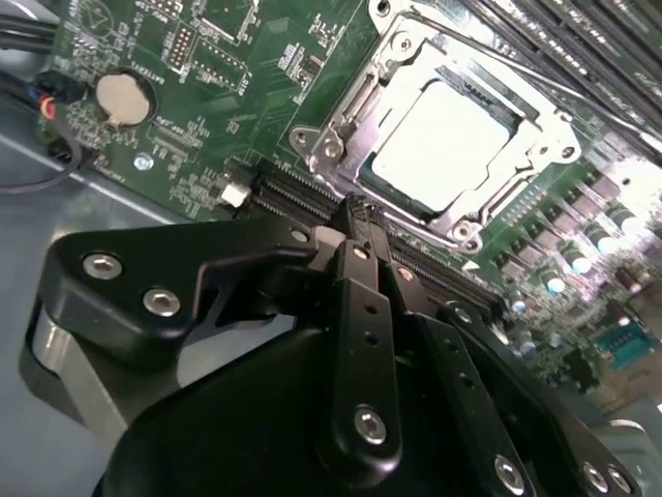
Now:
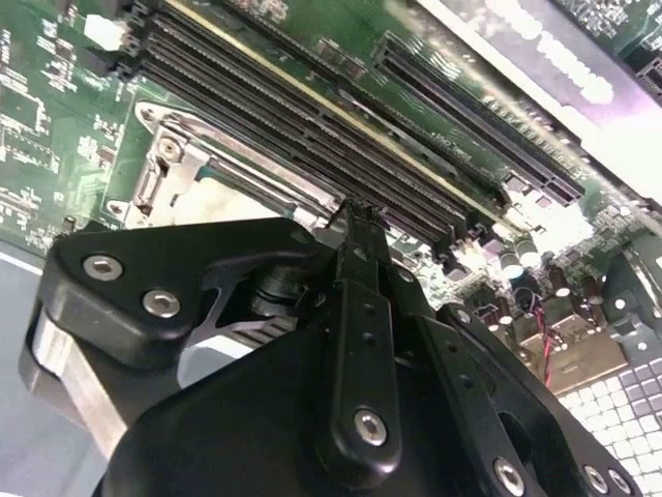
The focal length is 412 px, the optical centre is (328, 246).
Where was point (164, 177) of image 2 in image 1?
[384, 86]
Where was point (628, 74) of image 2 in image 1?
out of view
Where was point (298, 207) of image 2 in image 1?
[524, 120]
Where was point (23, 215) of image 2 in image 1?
[178, 157]
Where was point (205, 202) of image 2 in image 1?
[423, 117]
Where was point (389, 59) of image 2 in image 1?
out of view
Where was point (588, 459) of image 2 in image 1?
on the gripper
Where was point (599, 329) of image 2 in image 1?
out of view
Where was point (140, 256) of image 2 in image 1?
on the gripper
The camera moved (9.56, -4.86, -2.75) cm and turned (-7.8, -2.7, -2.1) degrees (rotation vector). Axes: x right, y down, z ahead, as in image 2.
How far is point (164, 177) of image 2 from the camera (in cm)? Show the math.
Same point in image 1: (384, 86)
Lens distortion: small
With the camera's turn undone = (384, 86) rotated by (7.8, 2.7, 2.1) degrees = (416, 18)
Disparity in x = 416 − 164 = 252 px
Pixels from centre = 416 − 328 = 88 px
Depth = (focal length × move right − pixels from centre × move ahead) ÷ disparity = (412 × 9.56 − 88 × (-2.75)) ÷ 252 = (3938.72 − (-242)) ÷ 252 = 4180.72 ÷ 252 = 16.6 cm
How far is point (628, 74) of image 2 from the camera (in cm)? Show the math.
Same point in image 1: out of view, so can't triangulate
Estimated depth ≈ 6.4 cm
